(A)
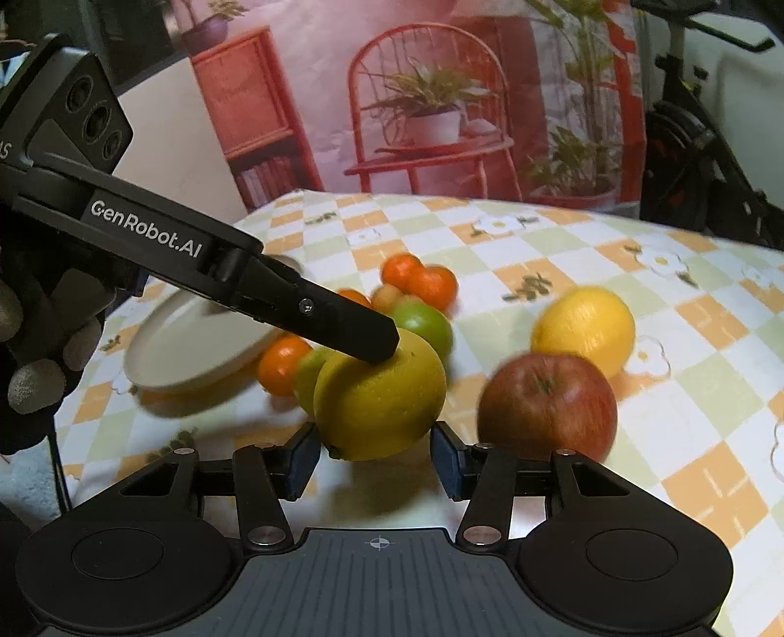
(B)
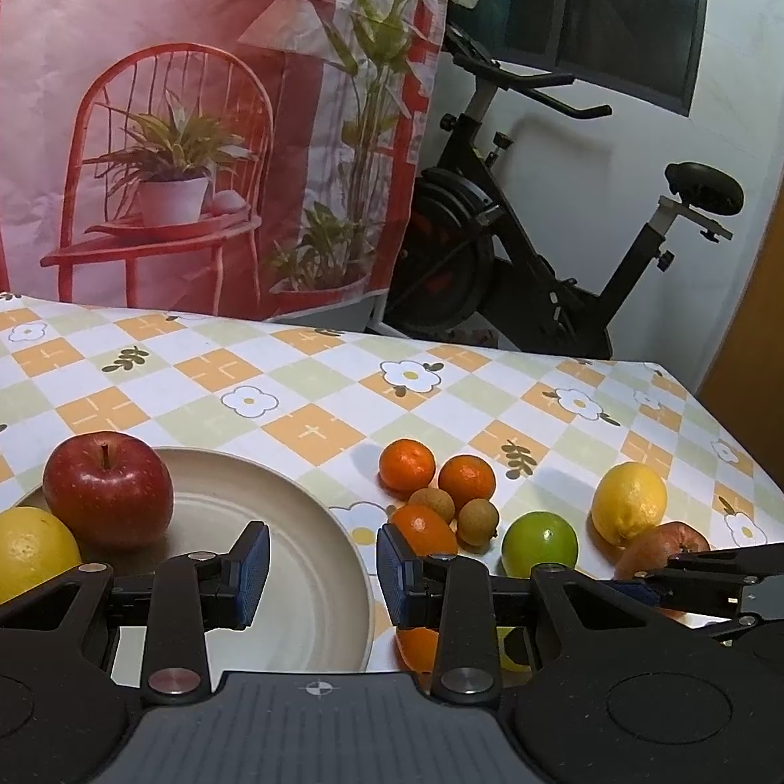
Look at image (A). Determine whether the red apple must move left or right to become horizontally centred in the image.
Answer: Left
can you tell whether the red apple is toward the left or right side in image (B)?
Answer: Left
